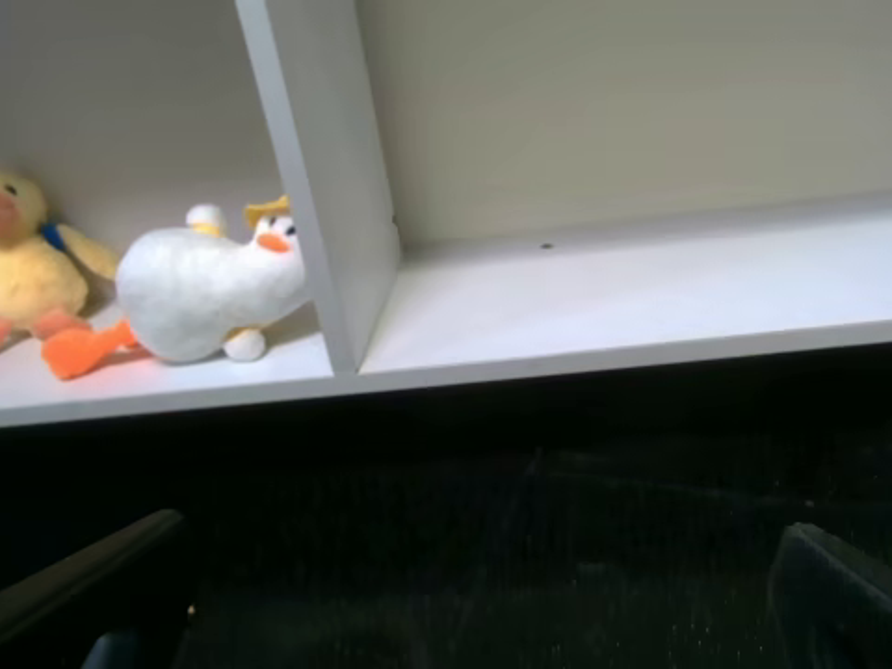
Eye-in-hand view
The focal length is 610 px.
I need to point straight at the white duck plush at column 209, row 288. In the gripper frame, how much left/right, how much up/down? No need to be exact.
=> Left 15 cm, down 6 cm.
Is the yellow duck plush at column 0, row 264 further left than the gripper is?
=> Yes.
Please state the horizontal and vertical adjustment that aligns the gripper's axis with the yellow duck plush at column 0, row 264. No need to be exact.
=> Left 32 cm, down 7 cm.
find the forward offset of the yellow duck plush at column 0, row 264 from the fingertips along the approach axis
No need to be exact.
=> 29 cm.
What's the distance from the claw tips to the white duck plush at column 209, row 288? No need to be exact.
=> 28 cm.
